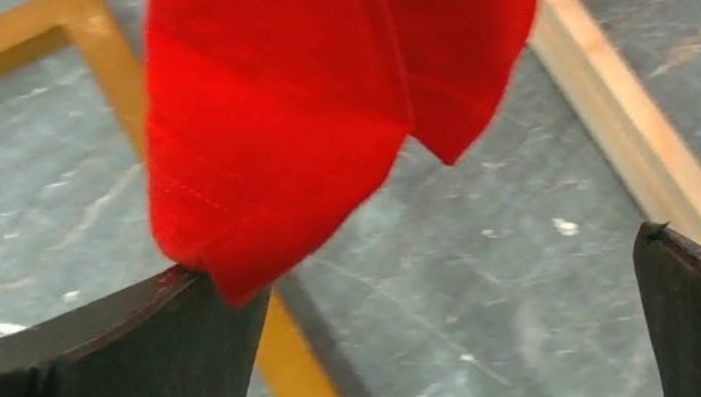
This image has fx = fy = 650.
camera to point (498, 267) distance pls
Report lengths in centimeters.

Approximately 27.2 cm.

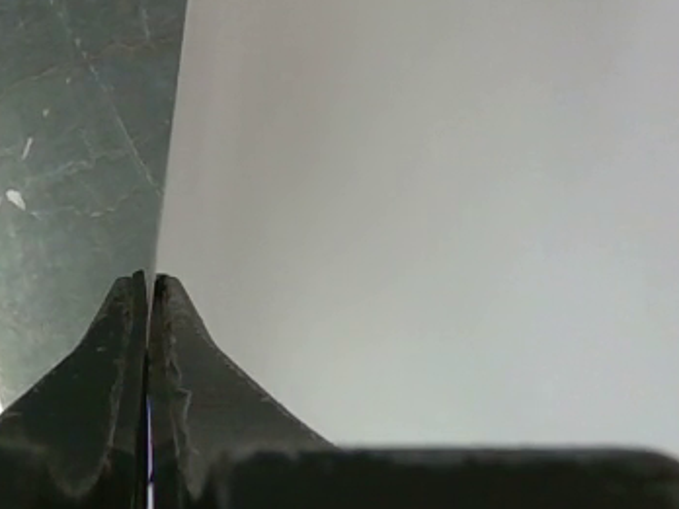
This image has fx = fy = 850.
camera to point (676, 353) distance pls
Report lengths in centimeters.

Approximately 30.6 cm.

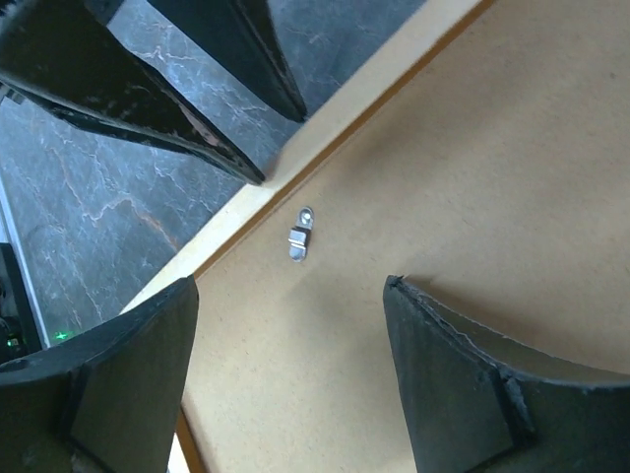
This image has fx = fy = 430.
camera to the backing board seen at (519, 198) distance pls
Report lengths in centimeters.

Approximately 13.6 cm.

